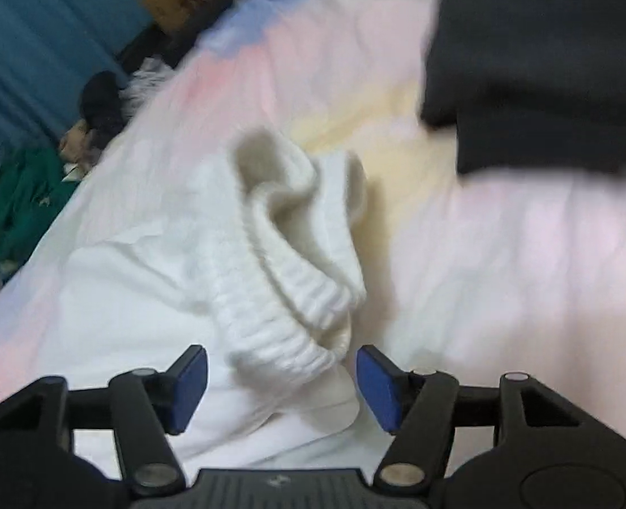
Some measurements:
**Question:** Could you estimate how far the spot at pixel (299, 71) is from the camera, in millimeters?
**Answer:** The spot at pixel (299, 71) sits about 515 millimeters away.

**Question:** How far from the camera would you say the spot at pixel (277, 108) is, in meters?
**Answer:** It's 0.495 meters away.

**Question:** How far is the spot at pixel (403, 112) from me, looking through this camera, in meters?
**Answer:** I'd estimate 0.378 meters.

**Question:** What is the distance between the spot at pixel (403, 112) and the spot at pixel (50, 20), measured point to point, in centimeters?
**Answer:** Approximately 174.8 centimeters.

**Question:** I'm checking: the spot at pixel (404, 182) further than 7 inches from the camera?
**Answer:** yes

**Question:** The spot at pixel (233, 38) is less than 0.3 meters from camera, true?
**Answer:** no

